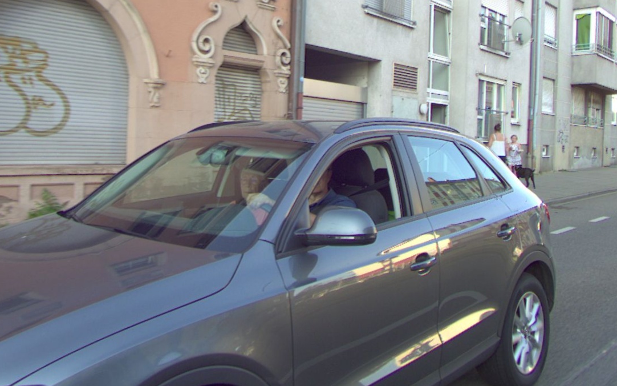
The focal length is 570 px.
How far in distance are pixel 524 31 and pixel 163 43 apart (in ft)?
44.4

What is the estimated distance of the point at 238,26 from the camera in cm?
1017

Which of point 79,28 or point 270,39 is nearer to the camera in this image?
point 79,28

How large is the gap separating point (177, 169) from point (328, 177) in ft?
3.03

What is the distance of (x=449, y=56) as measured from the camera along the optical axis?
56.3 ft

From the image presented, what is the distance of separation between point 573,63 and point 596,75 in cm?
90

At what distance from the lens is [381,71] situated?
13566mm

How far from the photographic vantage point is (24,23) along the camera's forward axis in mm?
7165

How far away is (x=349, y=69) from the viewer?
1410cm

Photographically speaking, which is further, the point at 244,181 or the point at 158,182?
the point at 244,181

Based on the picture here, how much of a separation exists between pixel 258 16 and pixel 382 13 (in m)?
4.22

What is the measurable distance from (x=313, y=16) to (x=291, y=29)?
73cm

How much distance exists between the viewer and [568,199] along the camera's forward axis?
1455cm

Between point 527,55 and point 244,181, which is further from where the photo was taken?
point 527,55

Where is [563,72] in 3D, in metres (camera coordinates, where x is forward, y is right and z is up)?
(23.52, 9.68, 4.55)

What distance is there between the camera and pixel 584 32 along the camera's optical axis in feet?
80.9

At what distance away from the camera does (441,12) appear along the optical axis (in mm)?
17469

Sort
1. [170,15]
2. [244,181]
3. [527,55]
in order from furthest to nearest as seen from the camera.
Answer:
[527,55]
[170,15]
[244,181]

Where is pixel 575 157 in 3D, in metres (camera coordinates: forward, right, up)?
(25.63, 10.86, 1.49)

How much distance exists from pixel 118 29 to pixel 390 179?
645 centimetres

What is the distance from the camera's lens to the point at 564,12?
23206mm

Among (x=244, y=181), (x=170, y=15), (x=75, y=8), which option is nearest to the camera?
(x=244, y=181)

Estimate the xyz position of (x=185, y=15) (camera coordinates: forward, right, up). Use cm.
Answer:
(892, -201, 279)
